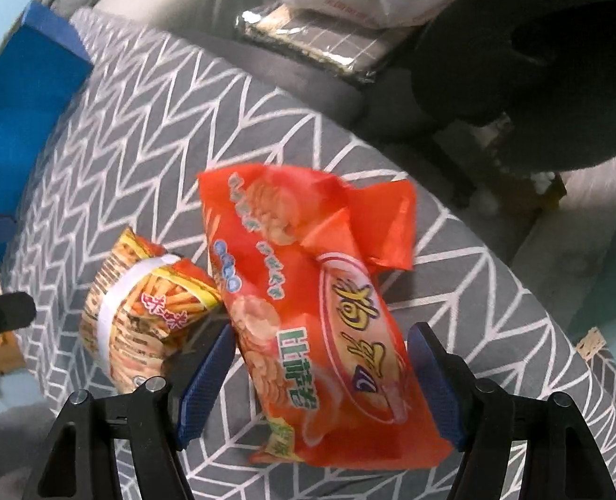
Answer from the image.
- Range to the point at column 486, row 250?
[a] 0.053 m
[b] 0.111 m
- [b]
- How far is the point at column 486, row 250 from the point at column 374, row 228?
[a] 0.126 m
[b] 0.064 m
- [b]
- Pick the nearer of the point at column 332, row 35 and the point at column 278, row 213.
[a] the point at column 332, row 35
[b] the point at column 278, row 213
- [b]
